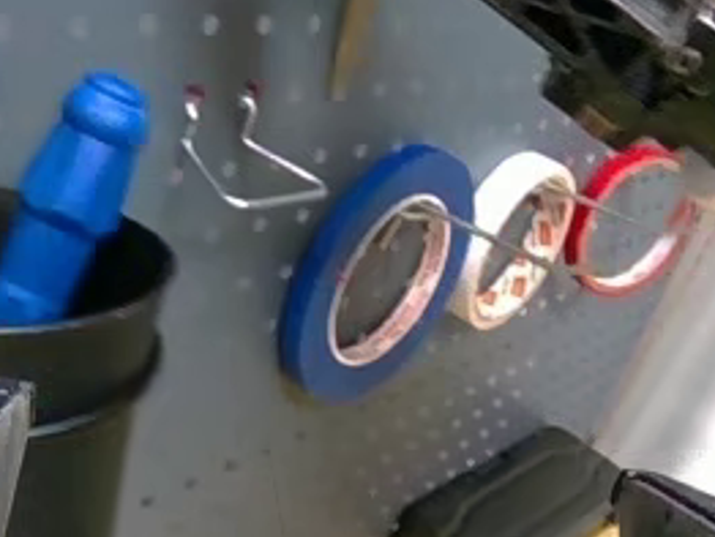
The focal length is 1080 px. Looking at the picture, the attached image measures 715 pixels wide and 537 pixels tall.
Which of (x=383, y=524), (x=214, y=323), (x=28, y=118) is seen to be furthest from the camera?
(x=383, y=524)

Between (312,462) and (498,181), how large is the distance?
154 mm

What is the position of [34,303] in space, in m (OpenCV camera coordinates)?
(-0.070, 0.008, 0.228)

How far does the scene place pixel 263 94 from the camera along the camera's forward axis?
1.199ft

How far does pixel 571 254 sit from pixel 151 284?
0.44 metres

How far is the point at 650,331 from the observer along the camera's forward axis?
87.9 centimetres

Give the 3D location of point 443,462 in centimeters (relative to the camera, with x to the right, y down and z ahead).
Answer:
(4.9, 11.4, 63.0)

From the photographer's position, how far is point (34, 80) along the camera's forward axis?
0.943 feet

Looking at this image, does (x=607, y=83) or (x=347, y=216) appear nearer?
(x=607, y=83)

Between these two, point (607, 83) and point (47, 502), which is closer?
point (47, 502)

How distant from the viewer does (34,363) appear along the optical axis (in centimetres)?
17.9

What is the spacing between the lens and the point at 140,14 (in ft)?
1.01

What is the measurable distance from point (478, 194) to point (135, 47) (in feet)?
0.76

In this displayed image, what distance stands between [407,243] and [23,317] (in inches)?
10.55

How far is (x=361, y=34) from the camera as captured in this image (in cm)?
39.1

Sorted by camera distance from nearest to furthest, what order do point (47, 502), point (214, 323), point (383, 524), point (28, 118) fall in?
1. point (47, 502)
2. point (28, 118)
3. point (214, 323)
4. point (383, 524)

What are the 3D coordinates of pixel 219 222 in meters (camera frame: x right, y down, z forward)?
(-0.048, -0.015, 0.372)

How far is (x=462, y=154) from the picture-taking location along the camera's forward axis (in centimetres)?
48.8

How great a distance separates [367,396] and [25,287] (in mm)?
301

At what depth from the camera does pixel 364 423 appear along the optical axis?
1.699ft

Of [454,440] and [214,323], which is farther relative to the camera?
[454,440]

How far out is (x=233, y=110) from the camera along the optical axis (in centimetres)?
35.6

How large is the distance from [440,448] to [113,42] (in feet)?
1.21
